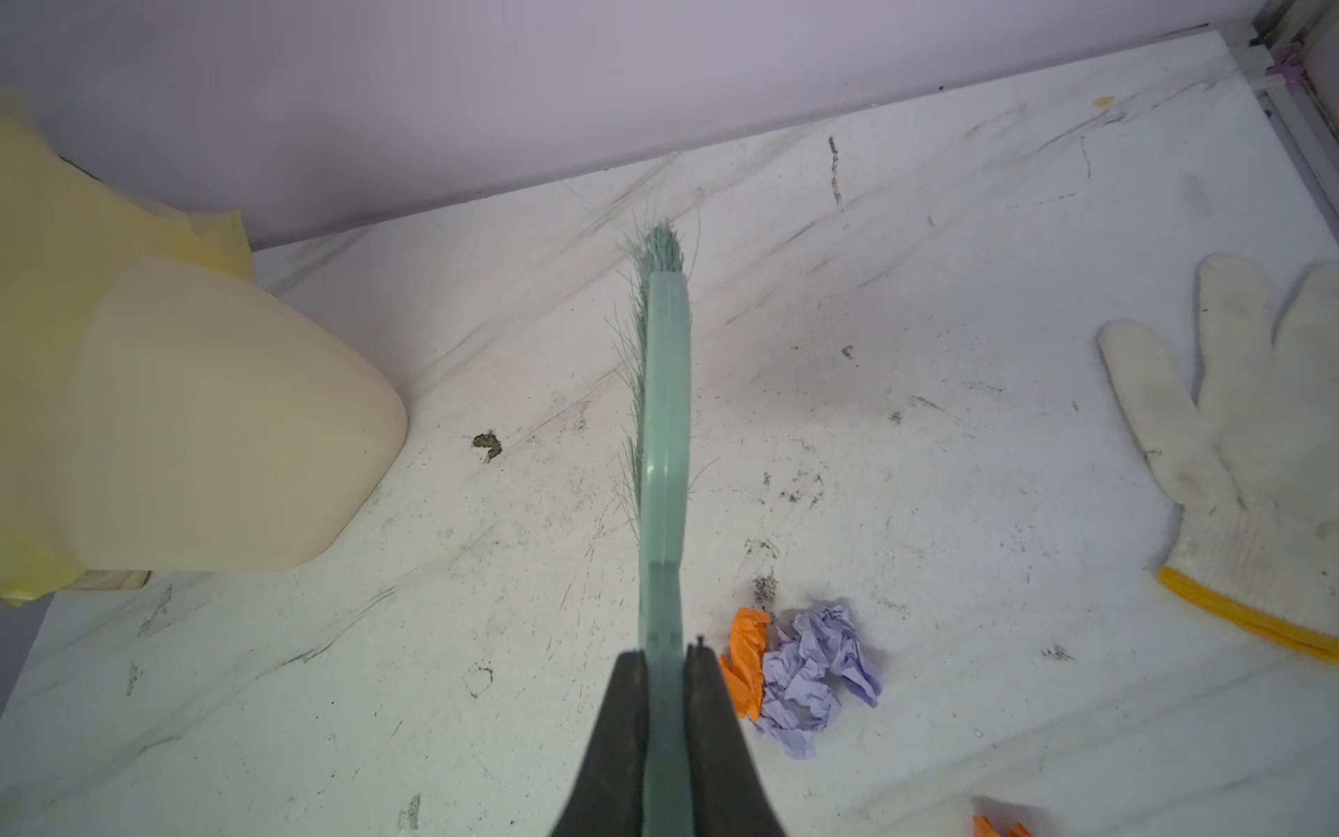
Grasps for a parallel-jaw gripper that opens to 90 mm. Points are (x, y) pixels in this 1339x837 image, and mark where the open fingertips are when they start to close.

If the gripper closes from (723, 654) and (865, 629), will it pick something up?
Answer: Yes

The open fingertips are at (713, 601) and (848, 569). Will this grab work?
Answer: No

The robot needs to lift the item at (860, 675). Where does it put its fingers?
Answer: [[794, 595], [808, 776]]

